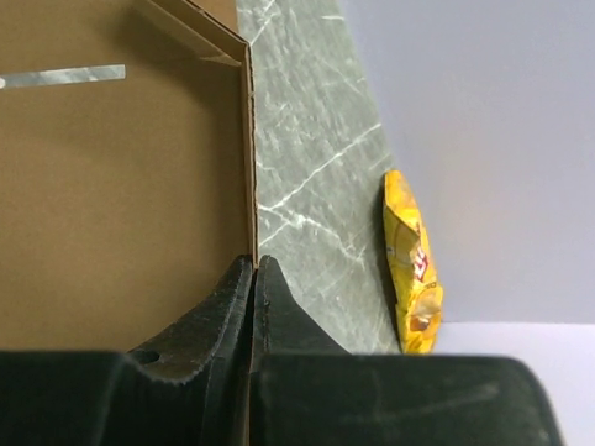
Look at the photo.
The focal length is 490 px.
Q1. Compare the depth of pixel [212, 1] and pixel [545, 113]; which is closer to the camera?
A1. pixel [212, 1]

Q2. Between pixel [35, 433] and pixel [166, 92], how far is it in m?
A2. 0.144

Q3. Which is closer: pixel [341, 263], pixel [35, 433]?
A3. pixel [35, 433]

Q4. Can you see whether pixel [361, 73] or pixel [166, 92] is farther from the camera?
A4. pixel [361, 73]

Q5. Check: pixel [58, 248] nearer than 0.07 metres to camera?
A5. No

Q6. What's the distance between pixel [212, 1] and pixel [58, 248] in m?
A6. 0.098

